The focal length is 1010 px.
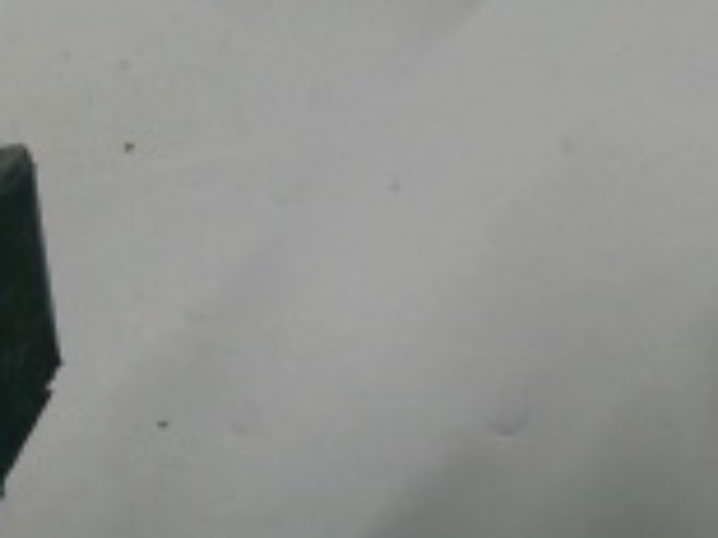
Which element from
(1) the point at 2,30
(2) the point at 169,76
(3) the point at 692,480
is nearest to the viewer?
(3) the point at 692,480

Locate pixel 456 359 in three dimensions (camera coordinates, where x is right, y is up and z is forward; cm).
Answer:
(1.3, -1.2, 13.6)

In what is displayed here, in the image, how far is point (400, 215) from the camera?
15.3cm

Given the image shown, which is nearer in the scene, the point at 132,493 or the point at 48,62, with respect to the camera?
the point at 132,493

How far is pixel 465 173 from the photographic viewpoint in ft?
0.507

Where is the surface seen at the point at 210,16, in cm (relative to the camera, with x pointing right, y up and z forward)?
(-2.8, 4.8, 19.3)

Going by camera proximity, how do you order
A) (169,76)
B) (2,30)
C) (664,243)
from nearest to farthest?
(664,243)
(169,76)
(2,30)

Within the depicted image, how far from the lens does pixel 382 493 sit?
12.7 cm

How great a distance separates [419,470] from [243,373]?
0.100ft

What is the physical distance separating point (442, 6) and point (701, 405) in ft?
0.288

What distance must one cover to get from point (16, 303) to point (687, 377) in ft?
0.264

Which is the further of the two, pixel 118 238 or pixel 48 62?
pixel 48 62

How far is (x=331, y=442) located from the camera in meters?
0.133

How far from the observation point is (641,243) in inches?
5.50

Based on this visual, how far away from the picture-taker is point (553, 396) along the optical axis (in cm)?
12.9

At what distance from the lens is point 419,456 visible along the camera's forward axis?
12.9cm

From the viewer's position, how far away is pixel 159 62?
0.188 meters

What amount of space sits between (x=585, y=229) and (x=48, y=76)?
0.110 meters

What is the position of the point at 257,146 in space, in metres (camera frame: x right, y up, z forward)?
(-0.017, 0.020, 0.169)

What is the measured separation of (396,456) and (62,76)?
0.107 metres

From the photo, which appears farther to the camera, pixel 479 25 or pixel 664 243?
pixel 479 25

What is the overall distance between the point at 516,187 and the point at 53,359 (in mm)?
74

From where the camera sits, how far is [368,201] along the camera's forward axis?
0.156 meters
